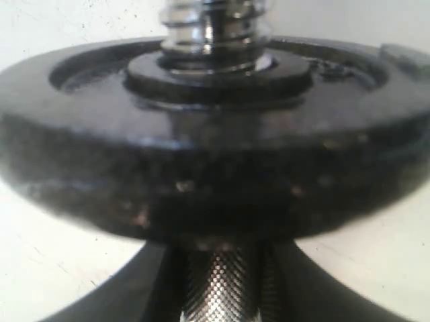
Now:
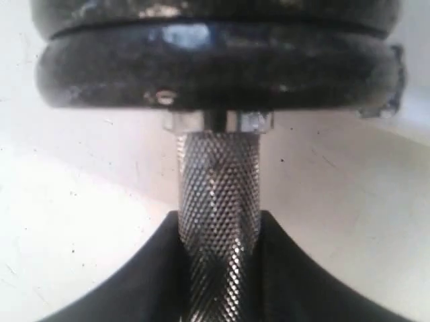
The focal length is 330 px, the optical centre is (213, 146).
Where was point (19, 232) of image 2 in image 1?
[42, 217]
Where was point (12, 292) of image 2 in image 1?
[40, 269]
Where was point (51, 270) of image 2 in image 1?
[71, 246]
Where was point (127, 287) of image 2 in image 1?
on the gripper
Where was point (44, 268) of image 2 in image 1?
[66, 245]
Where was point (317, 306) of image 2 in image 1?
on the gripper
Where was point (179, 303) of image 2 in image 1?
on the gripper
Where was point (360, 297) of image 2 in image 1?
on the gripper
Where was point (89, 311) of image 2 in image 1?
on the gripper
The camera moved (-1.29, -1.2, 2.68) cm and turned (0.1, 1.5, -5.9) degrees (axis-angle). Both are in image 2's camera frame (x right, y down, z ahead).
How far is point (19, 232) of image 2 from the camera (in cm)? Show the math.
Match in image 1: (42, 217)
Lens distortion: small
Corrected for the turn = (42, 217) rotated by (-0.1, -1.5, 5.9) degrees = (24, 200)
Parallax in y = 200 - 232 = -32 px
Pixels from centre = 200 - 146 = 54 px
Depth = (focal length · move down - pixels from centre · move ahead) / parallax = (330 · (-1.2) - 54 · 2.68) / (-32) = (-396 - 144.72) / (-32) = -540.72 / (-32) = 16.9 cm
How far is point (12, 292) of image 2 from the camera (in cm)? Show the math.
Match in image 1: (40, 269)
Lens distortion: small
Corrected for the turn = (40, 269) rotated by (-0.1, -1.5, 5.9) degrees = (17, 252)
Parallax in y = 252 - 292 = -40 px
Pixels from centre = 252 - 146 = 106 px
Depth = (focal length · move down - pixels from centre · move ahead) / parallax = (330 · (-1.2) - 106 · 2.68) / (-40) = (-396 - 284.08) / (-40) = -680.08 / (-40) = 17.0 cm
